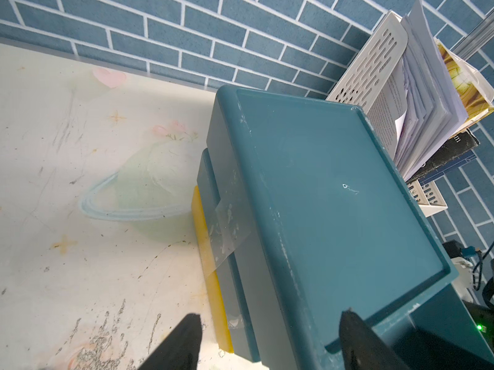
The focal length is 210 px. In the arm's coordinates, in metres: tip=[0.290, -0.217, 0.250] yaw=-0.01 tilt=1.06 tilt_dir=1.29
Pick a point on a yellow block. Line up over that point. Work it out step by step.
Yellow block: pixel (213, 290)
Where the gripper would land: (193, 322)
Error right in the image ≈ 0.014 m
Error up in the image ≈ 0.034 m
Image right, in the arm's axes = (cos(yaw), sin(yaw)) = (cos(-0.01), sin(-0.01)) = (1.000, -0.010)
Image up, in the arm's axes = (-sin(yaw), cos(yaw)) = (0.010, 1.000)
Move = error right * image right + error up * image up = 0.014 * (1.000, -0.010) + 0.034 * (0.010, 1.000) = (0.014, 0.034) m
Goal = tip + move = (0.290, -0.217) + (0.014, 0.034) = (0.304, -0.183) m
Length of the move = sqrt(0.014^2 + 0.034^2) = 0.037 m
Lined up before moving (within 0.02 m)? 0.037 >= 0.02, so no
